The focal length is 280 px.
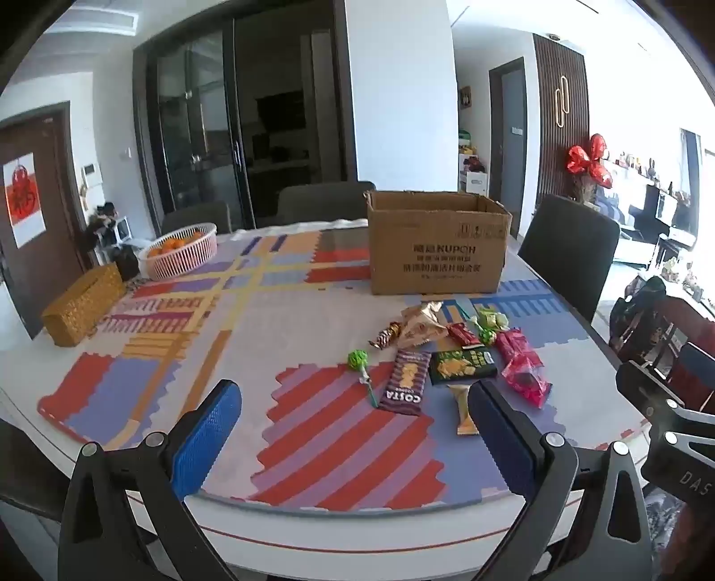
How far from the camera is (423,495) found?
7.61 inches

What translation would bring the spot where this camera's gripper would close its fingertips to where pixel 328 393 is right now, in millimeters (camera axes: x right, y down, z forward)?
(-29, 69, 176)

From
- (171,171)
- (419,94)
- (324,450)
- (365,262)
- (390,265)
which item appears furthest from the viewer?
(171,171)

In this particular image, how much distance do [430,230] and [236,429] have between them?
0.376m

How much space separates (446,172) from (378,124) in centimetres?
48.6

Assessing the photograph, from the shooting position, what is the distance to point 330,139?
1.487m

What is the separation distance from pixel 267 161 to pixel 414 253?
3531mm

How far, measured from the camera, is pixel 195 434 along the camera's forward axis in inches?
2.67

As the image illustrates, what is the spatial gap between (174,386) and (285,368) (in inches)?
6.70

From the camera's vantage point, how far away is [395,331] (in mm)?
376

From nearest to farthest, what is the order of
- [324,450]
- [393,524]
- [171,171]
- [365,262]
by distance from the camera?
[393,524], [324,450], [365,262], [171,171]

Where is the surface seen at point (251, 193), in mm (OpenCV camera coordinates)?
(-696, -748, 1664)

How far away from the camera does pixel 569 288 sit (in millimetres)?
692

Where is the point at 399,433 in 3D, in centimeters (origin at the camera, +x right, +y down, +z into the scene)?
(4.6, 13.2, 25.5)

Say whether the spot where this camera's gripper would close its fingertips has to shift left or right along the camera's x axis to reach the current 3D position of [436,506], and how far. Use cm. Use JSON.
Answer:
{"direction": "right", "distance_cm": 7.1}

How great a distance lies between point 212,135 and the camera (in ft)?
4.623

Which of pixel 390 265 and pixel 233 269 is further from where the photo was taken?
pixel 233 269

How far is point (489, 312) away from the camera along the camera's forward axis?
1.304ft

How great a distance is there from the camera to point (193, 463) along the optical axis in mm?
63

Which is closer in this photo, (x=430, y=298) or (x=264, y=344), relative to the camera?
(x=264, y=344)

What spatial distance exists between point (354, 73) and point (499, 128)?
268.6 cm

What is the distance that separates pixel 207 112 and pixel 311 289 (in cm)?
173.8

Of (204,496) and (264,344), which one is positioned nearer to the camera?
(204,496)

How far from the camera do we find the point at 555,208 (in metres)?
0.739

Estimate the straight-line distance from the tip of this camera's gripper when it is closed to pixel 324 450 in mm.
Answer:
161

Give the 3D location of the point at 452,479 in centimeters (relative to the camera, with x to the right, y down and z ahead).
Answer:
(9.0, 16.0, 20.3)

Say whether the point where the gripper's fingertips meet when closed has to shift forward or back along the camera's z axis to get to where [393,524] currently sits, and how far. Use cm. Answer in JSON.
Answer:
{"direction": "forward", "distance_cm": 4.4}
